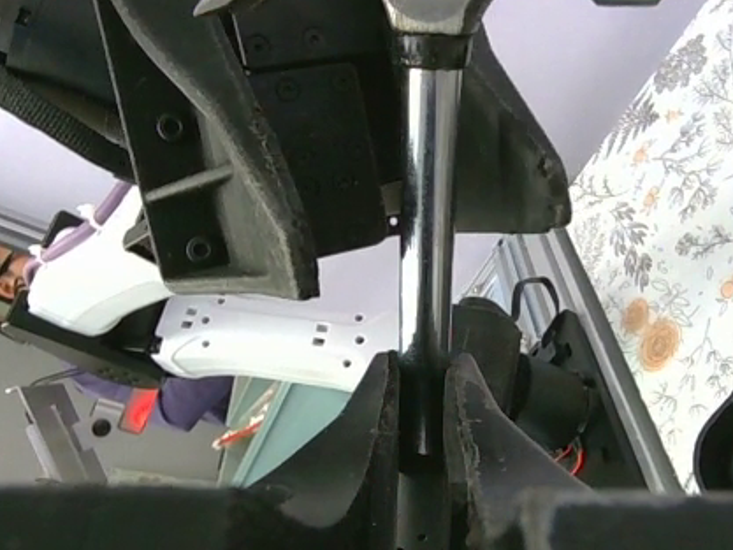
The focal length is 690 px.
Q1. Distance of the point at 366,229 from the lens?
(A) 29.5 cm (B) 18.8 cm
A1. (B)

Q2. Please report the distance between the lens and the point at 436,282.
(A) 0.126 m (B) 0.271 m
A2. (A)

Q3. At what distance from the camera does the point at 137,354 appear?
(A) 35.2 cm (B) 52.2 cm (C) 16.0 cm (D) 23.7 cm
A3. (B)

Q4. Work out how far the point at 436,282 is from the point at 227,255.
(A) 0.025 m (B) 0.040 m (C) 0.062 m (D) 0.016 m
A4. (C)

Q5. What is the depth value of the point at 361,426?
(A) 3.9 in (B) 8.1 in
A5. (A)

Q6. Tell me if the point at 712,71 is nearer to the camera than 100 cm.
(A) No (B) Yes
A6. (B)

